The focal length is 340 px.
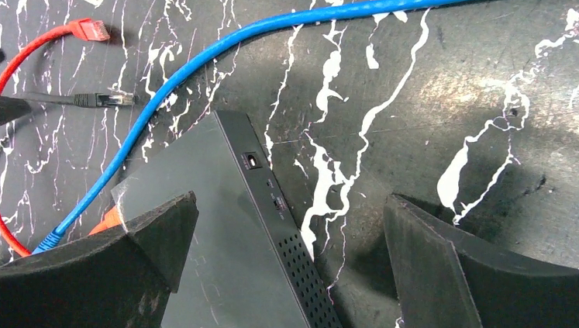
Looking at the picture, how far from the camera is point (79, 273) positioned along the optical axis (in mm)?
74

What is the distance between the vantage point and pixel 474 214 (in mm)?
134

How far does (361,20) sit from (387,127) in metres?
0.050

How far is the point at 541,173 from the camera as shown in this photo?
12.1 cm

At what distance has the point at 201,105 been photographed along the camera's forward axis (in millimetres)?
204

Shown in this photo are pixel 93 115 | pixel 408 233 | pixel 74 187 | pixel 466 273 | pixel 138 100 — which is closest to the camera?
pixel 466 273

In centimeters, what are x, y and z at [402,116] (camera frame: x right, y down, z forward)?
(5.0, -2.1, 14.6)

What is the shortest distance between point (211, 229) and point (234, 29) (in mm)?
109

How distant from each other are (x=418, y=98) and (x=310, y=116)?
0.172 ft

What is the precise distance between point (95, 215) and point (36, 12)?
0.179 m

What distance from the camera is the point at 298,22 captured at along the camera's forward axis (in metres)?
0.164

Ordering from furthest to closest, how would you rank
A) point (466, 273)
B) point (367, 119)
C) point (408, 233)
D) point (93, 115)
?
point (93, 115)
point (367, 119)
point (408, 233)
point (466, 273)

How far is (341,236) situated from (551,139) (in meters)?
0.096

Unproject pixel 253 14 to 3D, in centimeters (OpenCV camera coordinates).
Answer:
(-1.9, -8.0, 18.1)

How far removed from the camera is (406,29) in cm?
14.2

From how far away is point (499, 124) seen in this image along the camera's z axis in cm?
12.7

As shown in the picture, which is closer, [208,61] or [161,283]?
[161,283]

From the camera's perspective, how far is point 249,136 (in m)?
0.179

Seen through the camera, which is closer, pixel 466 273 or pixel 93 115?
pixel 466 273

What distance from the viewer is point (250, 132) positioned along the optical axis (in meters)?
0.182

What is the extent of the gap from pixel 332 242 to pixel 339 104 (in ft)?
0.224

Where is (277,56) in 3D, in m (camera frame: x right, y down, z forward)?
(-0.006, -0.056, 0.175)

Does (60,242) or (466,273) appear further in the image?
(60,242)
